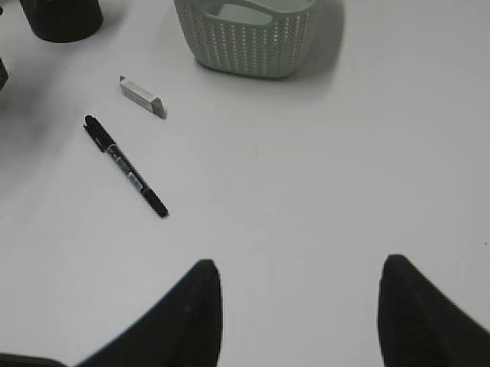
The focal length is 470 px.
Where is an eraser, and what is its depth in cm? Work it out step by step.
Pixel: (142, 96)
Edges: (120, 83), (165, 111)
Size in pixels = sqrt((165 - 120)**2 + (111 - 83)**2) = 53 px
Actual size ~ 5.3 cm
Distance from the camera = focal length * actual size / size in pixels = 470 * 5.3 / 53 = 47.0 cm
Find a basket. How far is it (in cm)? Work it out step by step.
Pixel: (250, 27)
Edges: (183, 31), (314, 31)
Size in pixels = 314 - 183 = 131 px
Actual size ~ 13.2 cm
Distance from the camera = focal length * actual size / size in pixels = 470 * 13.2 / 131 = 47.4 cm
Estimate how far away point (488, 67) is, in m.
0.550
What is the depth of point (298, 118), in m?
0.477
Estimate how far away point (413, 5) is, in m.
0.615
